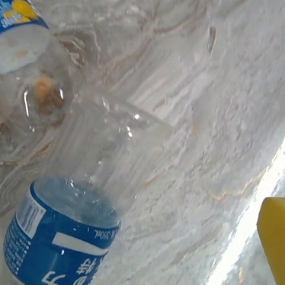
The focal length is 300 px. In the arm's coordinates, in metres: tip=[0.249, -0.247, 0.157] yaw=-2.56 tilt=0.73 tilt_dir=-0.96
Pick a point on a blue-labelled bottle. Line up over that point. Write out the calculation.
Blue-labelled bottle: at (54, 240)
Spot straight below the gripper: (117, 200)
Offset right in the picture ≈ -0.033 m
Offset up in the picture ≈ -0.019 m
Picture right, in the arm's axes = (cos(yaw), sin(yaw)) = (cos(-2.56), sin(-2.56)) = (-0.836, -0.549)
Picture up, in the arm's axes = (-sin(yaw), cos(yaw)) = (0.549, -0.836)
Move = offset right × picture right + offset up × picture up = -0.033 × (-0.836, -0.549) + (-0.019) × (0.549, -0.836) = (0.017, 0.034) m
Target = tip + move = (0.249, -0.247) + (0.017, 0.034) = (0.266, -0.213) m
Length of the move = √(0.017² + 0.034²) = 0.038 m
Lined up already (within 0.02 m)? 0.038 ≥ 0.02, so no
